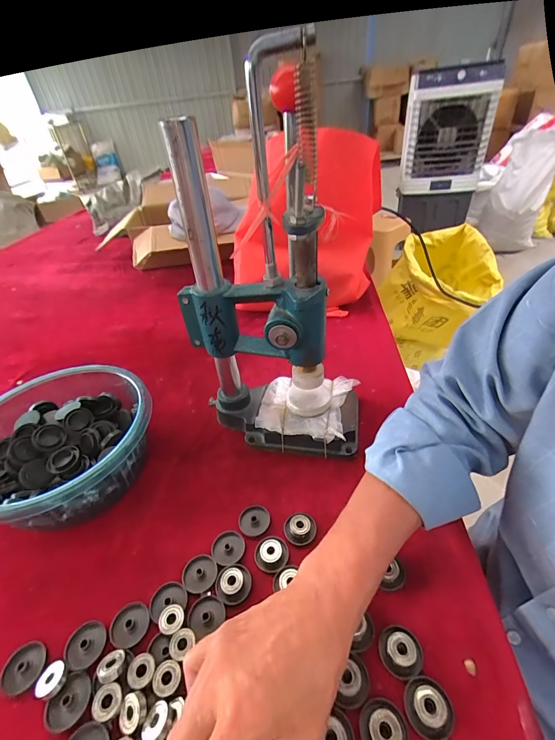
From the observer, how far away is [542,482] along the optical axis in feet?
0.930

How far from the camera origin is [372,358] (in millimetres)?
591

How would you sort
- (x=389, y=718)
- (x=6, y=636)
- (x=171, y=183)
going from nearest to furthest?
(x=389, y=718)
(x=6, y=636)
(x=171, y=183)

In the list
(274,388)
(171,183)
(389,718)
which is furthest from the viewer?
(171,183)

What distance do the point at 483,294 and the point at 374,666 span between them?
114.9cm

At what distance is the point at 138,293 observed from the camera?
0.833 metres

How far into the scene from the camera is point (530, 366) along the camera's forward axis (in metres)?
0.262

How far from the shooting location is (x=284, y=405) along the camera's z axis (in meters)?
0.455

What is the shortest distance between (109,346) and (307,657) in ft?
2.038

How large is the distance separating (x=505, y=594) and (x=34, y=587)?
0.465 metres

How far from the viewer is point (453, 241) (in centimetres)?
117.8

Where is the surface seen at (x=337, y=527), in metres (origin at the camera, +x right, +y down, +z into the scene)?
(0.050, 0.132, 0.278)

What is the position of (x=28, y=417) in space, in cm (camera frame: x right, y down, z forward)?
(-31.6, 6.0, 42.3)

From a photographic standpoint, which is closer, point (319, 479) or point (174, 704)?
point (174, 704)

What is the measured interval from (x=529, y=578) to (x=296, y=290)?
0.336 meters

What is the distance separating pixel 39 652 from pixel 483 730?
1.162 feet

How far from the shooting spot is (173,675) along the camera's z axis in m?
0.263

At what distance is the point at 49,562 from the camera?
0.343 m

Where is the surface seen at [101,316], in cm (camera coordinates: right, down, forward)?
(-39.6, -12.1, 75.2)

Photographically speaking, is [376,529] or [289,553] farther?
[289,553]

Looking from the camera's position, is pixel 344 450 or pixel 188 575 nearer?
pixel 188 575

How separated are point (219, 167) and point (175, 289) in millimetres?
800

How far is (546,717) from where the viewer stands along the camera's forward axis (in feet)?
0.924
